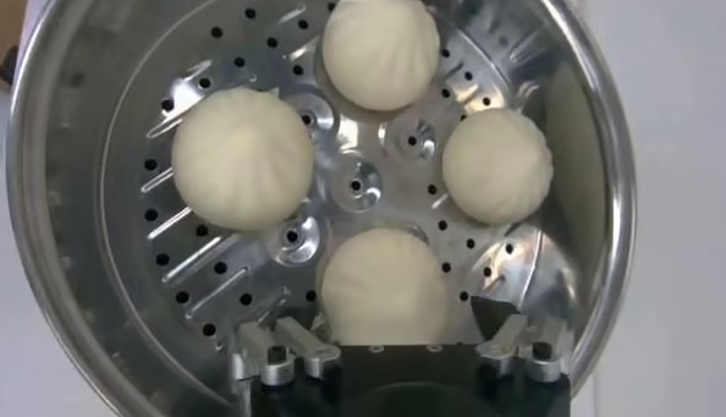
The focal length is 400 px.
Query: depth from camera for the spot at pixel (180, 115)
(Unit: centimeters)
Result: 23.6
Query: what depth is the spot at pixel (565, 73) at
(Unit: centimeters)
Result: 25.3
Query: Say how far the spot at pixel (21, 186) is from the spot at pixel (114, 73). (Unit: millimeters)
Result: 85
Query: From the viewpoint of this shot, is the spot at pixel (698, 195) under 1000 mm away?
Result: yes
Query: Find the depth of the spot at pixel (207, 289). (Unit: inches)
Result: 8.8
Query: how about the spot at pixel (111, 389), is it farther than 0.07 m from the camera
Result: yes
